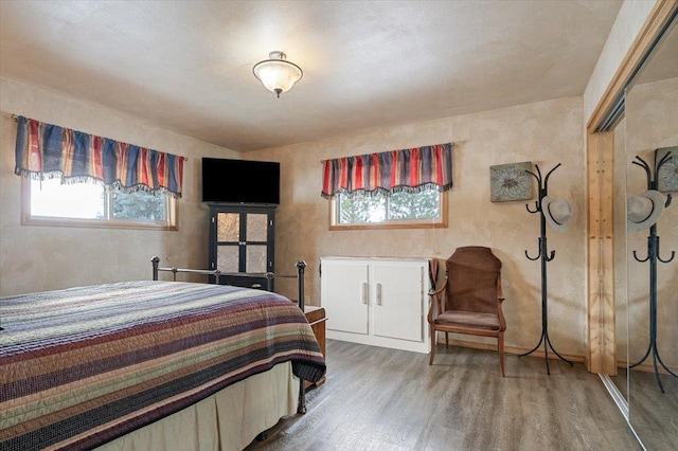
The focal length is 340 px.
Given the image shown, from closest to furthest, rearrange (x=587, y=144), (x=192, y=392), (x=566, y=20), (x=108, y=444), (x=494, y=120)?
1. (x=108, y=444)
2. (x=192, y=392)
3. (x=566, y=20)
4. (x=587, y=144)
5. (x=494, y=120)

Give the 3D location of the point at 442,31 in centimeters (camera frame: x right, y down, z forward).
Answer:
(67, -127, 221)

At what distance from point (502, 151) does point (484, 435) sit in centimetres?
268

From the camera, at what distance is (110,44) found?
7.72 feet

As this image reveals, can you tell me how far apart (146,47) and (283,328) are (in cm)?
217

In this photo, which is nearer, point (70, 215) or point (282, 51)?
point (282, 51)

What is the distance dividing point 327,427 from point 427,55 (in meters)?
2.61

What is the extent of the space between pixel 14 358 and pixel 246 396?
3.39ft

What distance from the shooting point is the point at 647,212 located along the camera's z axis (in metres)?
1.82

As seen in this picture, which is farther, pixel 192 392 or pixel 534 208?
pixel 534 208

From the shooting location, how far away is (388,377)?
9.10 ft

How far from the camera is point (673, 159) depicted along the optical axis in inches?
63.0

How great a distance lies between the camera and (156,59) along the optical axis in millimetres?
2557

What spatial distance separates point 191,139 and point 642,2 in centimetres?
443

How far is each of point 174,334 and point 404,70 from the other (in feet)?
8.10

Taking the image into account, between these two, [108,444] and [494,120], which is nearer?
[108,444]

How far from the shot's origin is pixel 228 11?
2.02 m

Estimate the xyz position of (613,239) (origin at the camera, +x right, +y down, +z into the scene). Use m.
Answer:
(2.27, 0.12, 2.80)

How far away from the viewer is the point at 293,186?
4.79m

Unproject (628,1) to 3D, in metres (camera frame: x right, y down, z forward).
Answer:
(1.59, -1.23, 1.86)

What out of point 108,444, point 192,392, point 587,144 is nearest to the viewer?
point 108,444

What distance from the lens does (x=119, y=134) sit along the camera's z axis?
3.65 m

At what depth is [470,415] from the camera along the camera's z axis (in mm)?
2150
